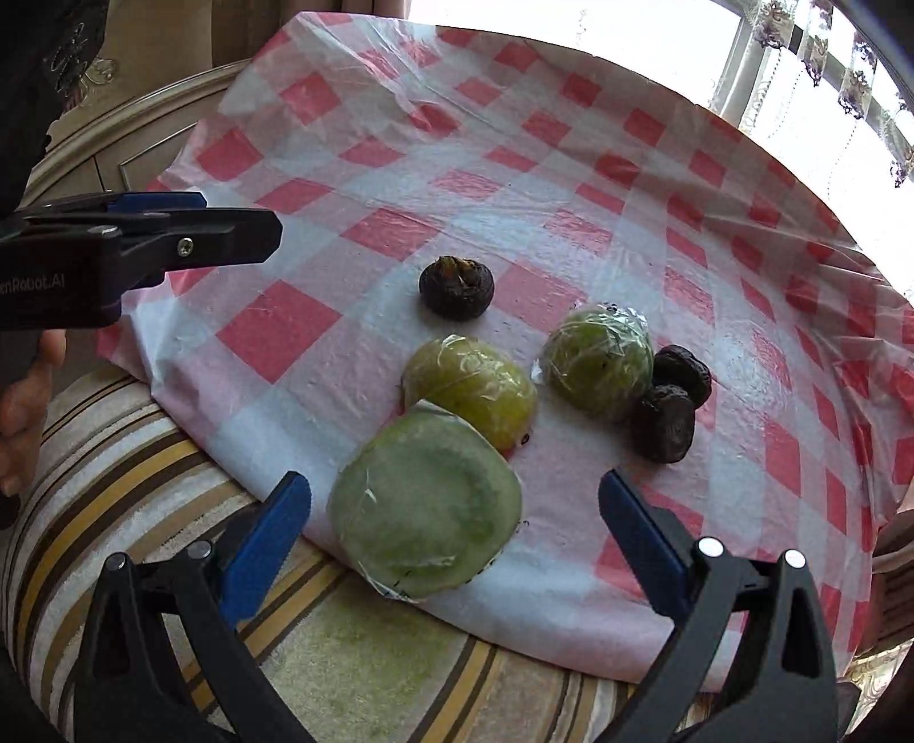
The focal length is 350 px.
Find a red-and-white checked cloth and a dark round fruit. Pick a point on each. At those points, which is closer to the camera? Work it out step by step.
Red-and-white checked cloth: pixel (572, 189), depth ≈ 33.4 cm
Dark round fruit: pixel (456, 286), depth ≈ 18.2 cm
Compare the depths: 18.2 < 33.4
Closer to the camera: dark round fruit
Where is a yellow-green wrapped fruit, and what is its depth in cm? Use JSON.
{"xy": [474, 389], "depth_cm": 13.8}
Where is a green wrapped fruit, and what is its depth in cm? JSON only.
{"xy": [597, 360], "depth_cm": 15.4}
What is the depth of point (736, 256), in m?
0.35
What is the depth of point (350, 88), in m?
0.29
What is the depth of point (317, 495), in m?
0.13
